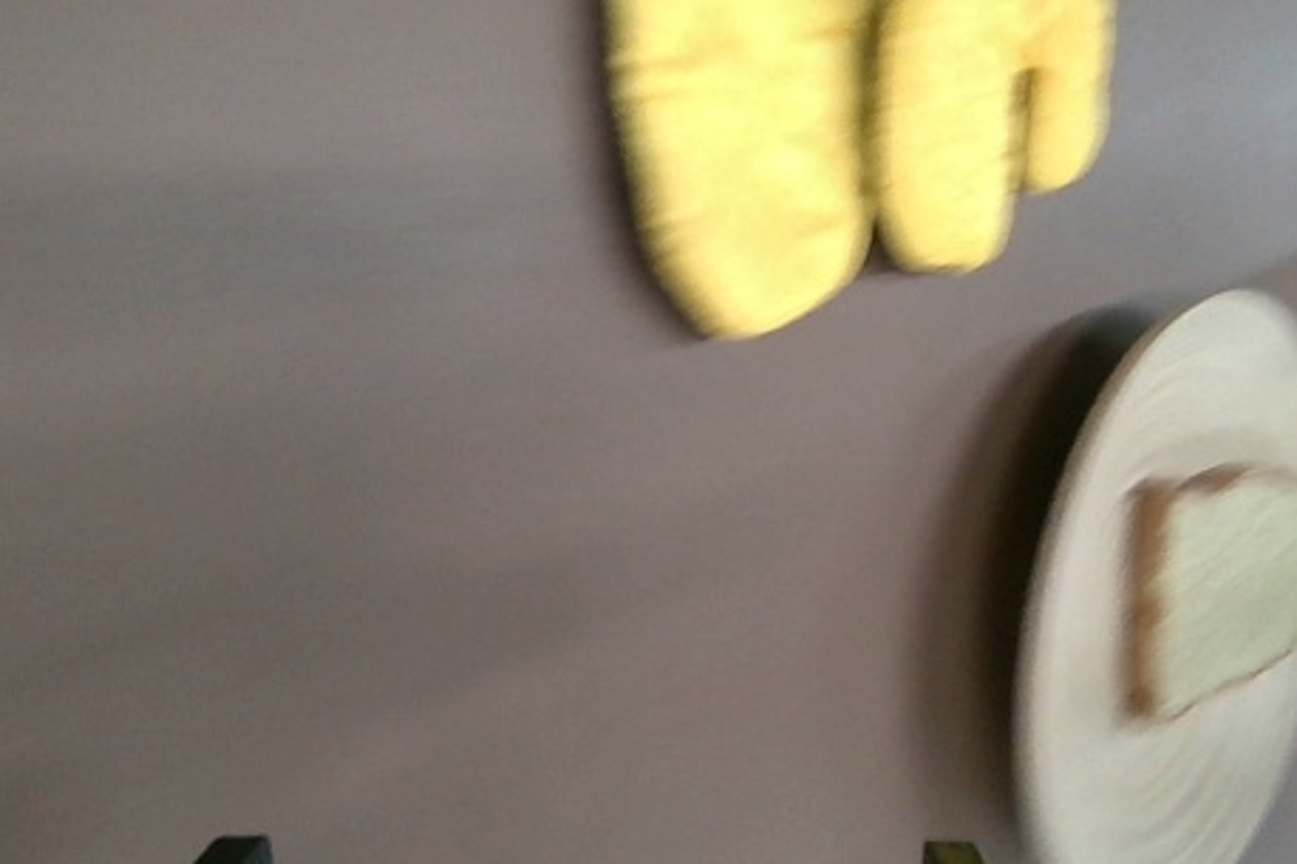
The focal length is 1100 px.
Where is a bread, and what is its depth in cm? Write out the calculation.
Location: (1227, 548)
Endpoints: (1224, 465), (1224, 689)
Apparent span = 689 − 465 = 224 px
Real span ≈ 11.8 cm
Distance from the camera = focal length × real span ÷ apparent span = 1100 × 11.8 ÷ 224 = 57.9 cm
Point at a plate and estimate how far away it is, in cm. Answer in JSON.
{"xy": [1145, 811], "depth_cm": 53.4}
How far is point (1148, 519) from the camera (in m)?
0.51
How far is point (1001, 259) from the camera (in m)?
0.43
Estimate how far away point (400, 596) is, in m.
0.28
